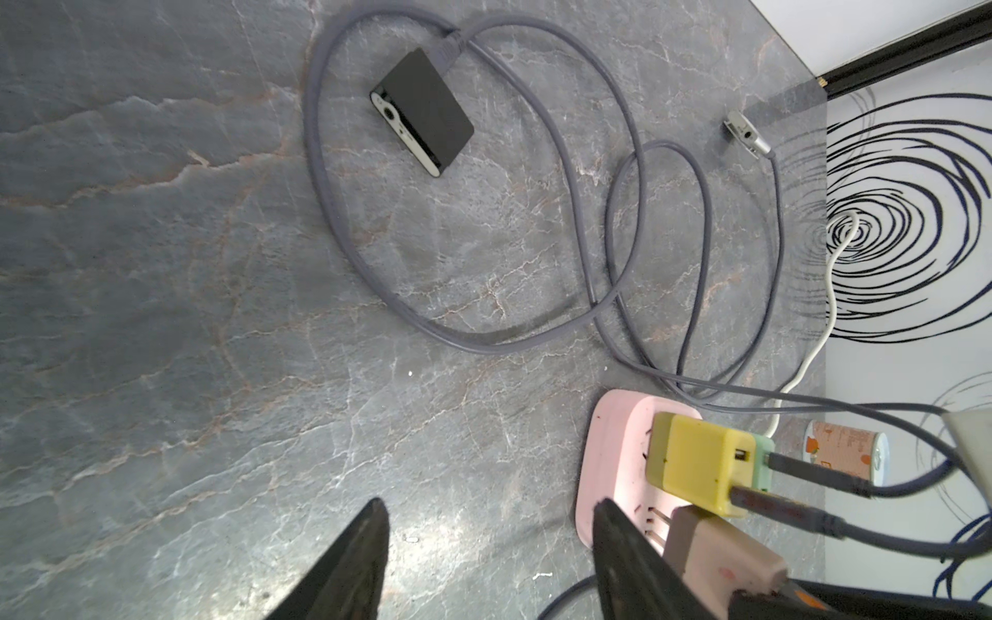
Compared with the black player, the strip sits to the right in the photo.
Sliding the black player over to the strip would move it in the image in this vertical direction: down.
